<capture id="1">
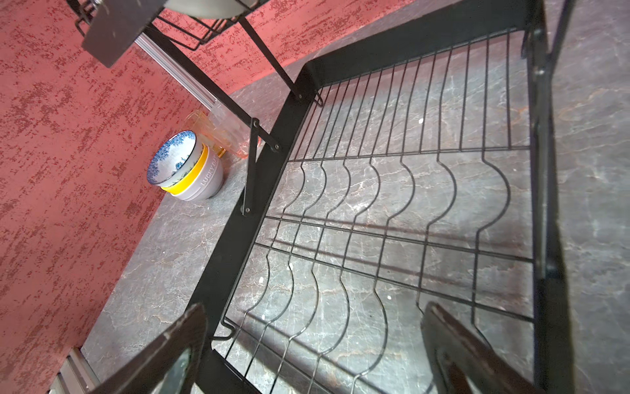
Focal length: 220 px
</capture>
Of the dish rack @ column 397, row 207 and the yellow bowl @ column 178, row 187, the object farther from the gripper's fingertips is the yellow bowl.
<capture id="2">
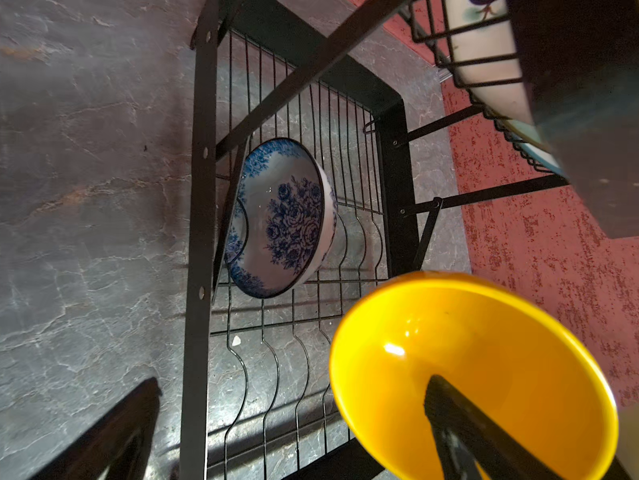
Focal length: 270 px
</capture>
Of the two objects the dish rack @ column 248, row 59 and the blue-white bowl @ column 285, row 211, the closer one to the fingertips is the blue-white bowl.
